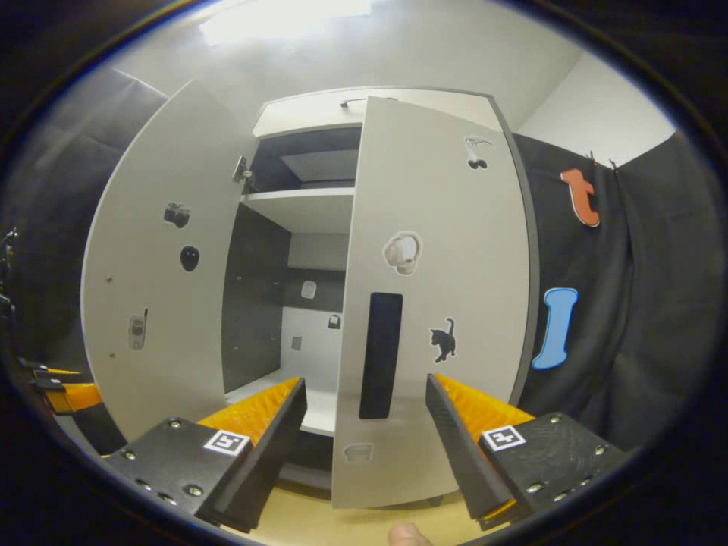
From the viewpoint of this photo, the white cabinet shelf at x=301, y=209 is 46.7 cm away.
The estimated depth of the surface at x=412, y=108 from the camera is 27.5 cm.
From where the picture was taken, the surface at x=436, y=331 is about 25.9 cm away.
